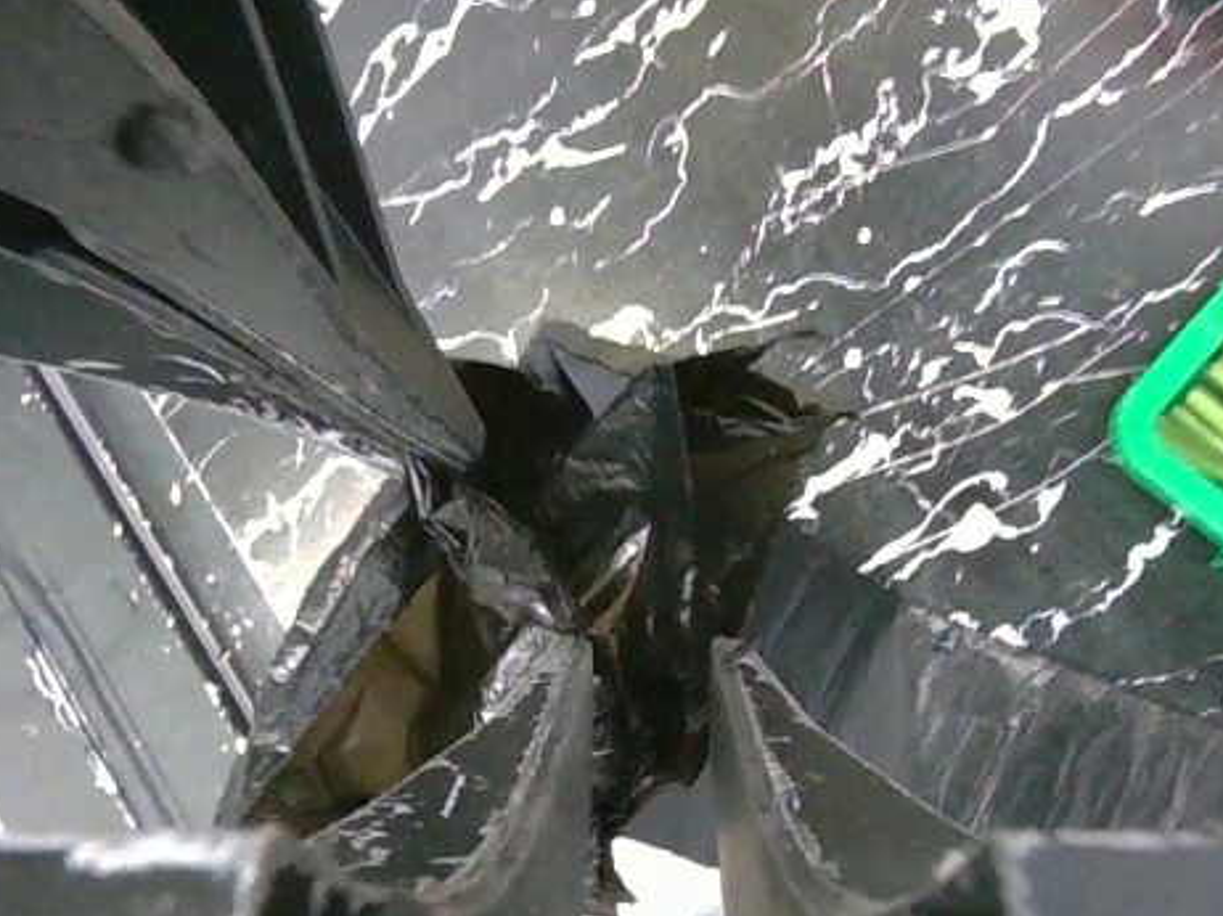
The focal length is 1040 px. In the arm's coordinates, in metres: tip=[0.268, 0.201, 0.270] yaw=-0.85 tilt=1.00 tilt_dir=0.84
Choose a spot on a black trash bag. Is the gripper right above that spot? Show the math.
Black trash bag: pixel (631, 488)
Going straight down, the gripper lands at: (654, 667)
Gap right in the picture ~ -0.001 m
Gap up in the picture ~ 0.025 m
Picture right, in the arm's axes = (cos(yaw), sin(yaw)) = (cos(-0.85), sin(-0.85)) = (0.660, -0.751)
Picture up, in the arm's axes = (-sin(yaw), cos(yaw)) = (0.751, 0.660)
Move = gap right * picture right + gap up * picture up = -0.001 * (0.660, -0.751) + 0.025 * (0.751, 0.660) = (0.018, 0.017) m
Goal = tip + move = (0.268, 0.201) + (0.018, 0.017) = (0.286, 0.218) m
Length of the move = sqrt(0.018**2 + 0.017**2) = 0.025 m
Lined up (within 0.02 m)? 0.025 >= 0.02, so no
